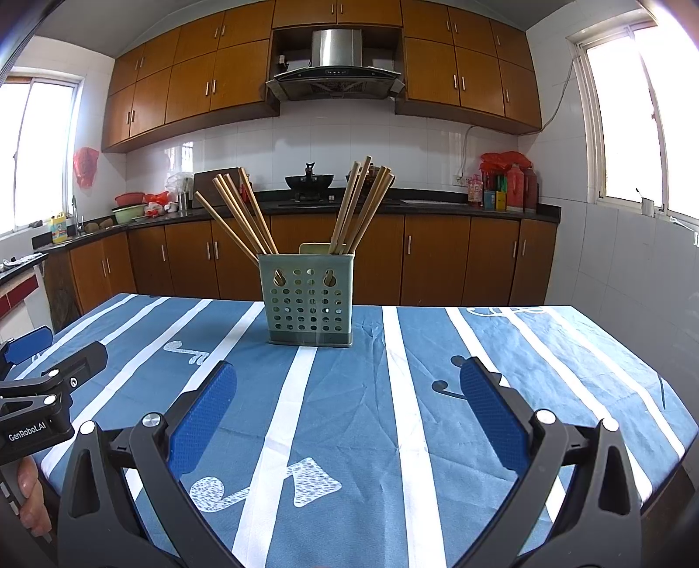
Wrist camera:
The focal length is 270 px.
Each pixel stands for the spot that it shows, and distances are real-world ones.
distance from the spot at 190,270 to the spot at 358,345 is roughly 1.51 m
Seen from the camera, the spot at 416,72 lies at a depth of 1.31 m.
From the camera's viewpoint, the closer of the spot at 190,270 and the spot at 248,311 is the spot at 248,311.
The camera is separated from the spot at 167,156 by 1.76 m.
The distance from the camera to the spot at 212,120 is 1.54 m.
Seen from the camera, the spot at 358,345 lies at a depth of 0.40 m.
A straight line from the spot at 506,160 to the spot at 416,72 would be 0.92 m long.
